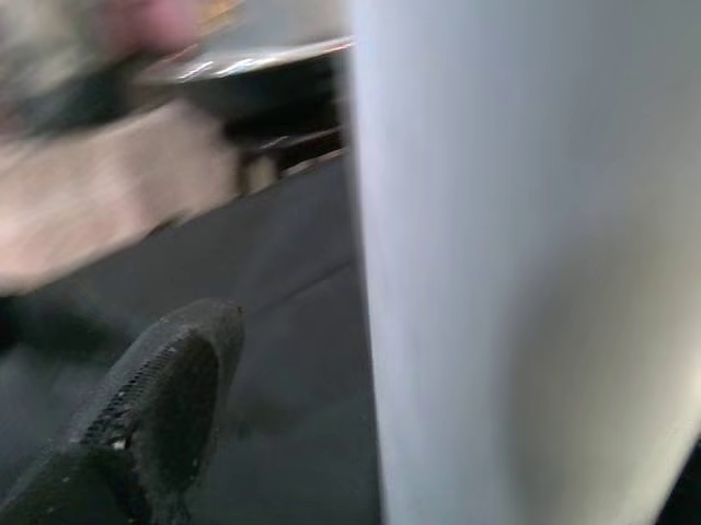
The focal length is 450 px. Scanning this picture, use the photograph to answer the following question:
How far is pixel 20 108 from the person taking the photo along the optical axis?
0.821 metres

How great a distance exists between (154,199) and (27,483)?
37.13 inches

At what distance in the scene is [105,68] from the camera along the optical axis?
2.775 feet

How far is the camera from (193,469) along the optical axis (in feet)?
0.225

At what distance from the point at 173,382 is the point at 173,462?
0.039 feet

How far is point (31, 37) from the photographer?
32.01 inches

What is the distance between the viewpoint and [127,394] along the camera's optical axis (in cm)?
6.3

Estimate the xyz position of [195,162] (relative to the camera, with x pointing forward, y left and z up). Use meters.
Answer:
(0.925, 0.327, 0.204)

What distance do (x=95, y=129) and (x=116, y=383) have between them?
3.146ft

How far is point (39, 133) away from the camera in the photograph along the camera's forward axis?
832 millimetres

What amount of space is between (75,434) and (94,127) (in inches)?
38.01

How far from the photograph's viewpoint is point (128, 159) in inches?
34.69

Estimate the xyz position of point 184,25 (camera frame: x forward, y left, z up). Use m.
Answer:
(0.797, 0.303, 0.426)

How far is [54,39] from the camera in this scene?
81.8 cm

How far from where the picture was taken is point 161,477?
0.209 feet

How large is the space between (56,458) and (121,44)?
3.234ft

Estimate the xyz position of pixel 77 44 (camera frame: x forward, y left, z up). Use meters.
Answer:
(0.824, 0.515, 0.406)
